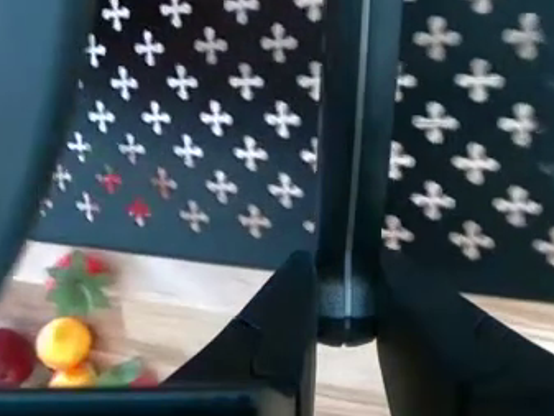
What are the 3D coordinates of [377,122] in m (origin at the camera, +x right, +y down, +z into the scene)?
(0.018, -0.015, 0.093)

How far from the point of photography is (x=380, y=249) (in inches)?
3.93

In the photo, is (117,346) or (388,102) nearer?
(388,102)

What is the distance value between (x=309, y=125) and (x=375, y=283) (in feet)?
0.122

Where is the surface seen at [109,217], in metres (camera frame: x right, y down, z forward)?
(-0.044, 0.002, 0.142)

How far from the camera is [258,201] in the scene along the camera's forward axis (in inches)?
4.86

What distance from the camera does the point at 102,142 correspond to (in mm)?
135

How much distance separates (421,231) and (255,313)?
4.8cm

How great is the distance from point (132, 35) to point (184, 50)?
0.014m

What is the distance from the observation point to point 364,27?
0.290ft

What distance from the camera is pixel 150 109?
127 mm

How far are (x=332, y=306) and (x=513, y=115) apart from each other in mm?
49

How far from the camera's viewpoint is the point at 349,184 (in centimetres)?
9.5

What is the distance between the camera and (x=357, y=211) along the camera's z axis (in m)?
0.096

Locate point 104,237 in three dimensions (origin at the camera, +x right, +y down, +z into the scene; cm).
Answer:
(-4.6, 0.8, 14.5)

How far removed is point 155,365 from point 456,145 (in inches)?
11.47

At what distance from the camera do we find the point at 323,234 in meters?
0.100

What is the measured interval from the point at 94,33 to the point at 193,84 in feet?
0.094

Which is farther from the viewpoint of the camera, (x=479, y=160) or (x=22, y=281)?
(x=22, y=281)

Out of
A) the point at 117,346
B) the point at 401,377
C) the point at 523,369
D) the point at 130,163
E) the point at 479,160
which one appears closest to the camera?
the point at 523,369

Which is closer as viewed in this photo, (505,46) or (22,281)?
(505,46)

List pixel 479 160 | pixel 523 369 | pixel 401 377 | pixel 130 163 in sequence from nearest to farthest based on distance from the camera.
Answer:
1. pixel 523 369
2. pixel 401 377
3. pixel 479 160
4. pixel 130 163

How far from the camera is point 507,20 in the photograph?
0.092m
